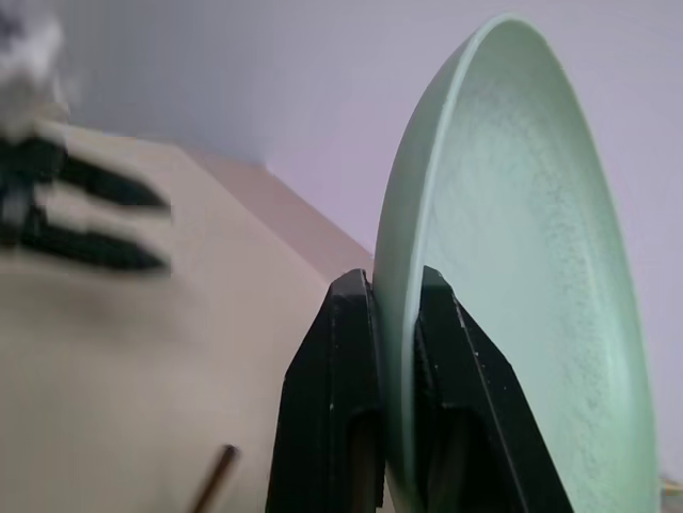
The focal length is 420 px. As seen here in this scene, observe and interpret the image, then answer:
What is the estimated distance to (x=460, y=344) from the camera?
0.066 meters

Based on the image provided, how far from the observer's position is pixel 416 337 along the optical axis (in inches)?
2.69

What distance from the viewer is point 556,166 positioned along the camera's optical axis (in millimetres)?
182

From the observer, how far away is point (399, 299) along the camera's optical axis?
0.071m

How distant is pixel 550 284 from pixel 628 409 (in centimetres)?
7.6

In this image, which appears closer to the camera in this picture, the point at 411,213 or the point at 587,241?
the point at 411,213

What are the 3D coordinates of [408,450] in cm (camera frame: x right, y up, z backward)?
(1.1, -3.0, -6.5)

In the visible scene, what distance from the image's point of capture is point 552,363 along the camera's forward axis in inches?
7.18

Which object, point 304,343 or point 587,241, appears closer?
point 304,343

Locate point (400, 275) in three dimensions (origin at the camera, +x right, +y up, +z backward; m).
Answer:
(0.011, -0.003, -0.072)

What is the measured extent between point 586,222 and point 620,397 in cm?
8.6

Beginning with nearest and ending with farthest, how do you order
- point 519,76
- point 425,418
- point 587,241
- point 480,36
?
point 425,418
point 480,36
point 519,76
point 587,241

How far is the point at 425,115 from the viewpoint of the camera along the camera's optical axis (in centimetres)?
8.5

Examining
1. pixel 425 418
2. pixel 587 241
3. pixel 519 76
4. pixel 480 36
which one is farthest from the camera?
pixel 587 241

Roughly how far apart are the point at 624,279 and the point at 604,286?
0.014m

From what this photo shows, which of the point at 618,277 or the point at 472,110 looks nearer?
the point at 472,110

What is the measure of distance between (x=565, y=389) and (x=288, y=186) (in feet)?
2.449

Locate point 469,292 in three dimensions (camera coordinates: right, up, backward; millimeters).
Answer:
(44, -12, -138)

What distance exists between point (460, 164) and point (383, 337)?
83mm

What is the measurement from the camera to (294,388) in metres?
0.062

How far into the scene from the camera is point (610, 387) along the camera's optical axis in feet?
0.665

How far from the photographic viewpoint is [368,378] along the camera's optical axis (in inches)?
2.37
